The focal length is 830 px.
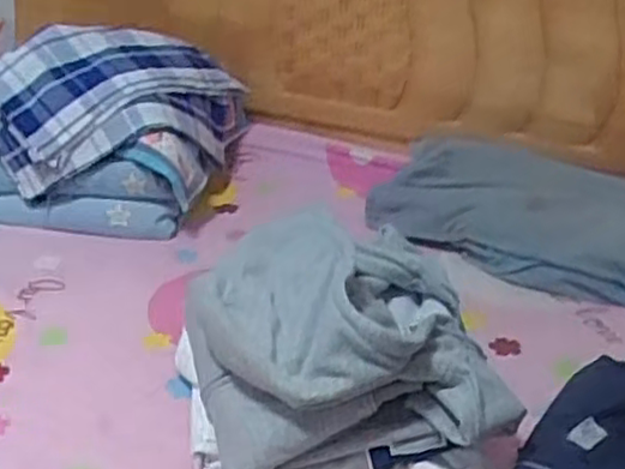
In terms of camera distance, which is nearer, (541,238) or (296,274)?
(296,274)

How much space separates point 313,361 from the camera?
917 mm

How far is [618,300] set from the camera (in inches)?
53.90

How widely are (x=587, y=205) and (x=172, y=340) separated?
0.758m

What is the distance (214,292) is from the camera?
99.9cm

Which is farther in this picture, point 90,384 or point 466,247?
point 466,247

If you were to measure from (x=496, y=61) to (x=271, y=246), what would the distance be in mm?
705

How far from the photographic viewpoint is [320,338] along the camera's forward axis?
0.922 metres

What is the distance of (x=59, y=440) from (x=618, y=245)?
0.965 metres

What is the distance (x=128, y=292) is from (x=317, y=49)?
2.230ft

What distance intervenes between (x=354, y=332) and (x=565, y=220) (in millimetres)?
699

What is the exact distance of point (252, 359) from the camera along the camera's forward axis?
3.043 ft

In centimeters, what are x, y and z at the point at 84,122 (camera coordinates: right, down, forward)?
(-41.1, -20.1, 149.4)

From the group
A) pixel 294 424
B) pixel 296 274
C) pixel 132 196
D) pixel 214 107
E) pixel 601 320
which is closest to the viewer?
pixel 294 424

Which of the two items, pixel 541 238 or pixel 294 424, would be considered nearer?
pixel 294 424

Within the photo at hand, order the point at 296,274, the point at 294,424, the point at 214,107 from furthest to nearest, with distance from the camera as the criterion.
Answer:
the point at 214,107 → the point at 296,274 → the point at 294,424

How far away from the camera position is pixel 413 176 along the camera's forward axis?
61.57 inches

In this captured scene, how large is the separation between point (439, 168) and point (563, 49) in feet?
1.009

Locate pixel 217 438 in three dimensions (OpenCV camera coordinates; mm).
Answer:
(-109, 235, 950)

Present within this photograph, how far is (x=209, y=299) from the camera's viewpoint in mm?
988

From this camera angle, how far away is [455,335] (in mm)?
1034

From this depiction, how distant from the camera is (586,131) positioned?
59.54 inches

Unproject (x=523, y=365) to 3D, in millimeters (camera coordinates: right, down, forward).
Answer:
(323, 200, 1262)
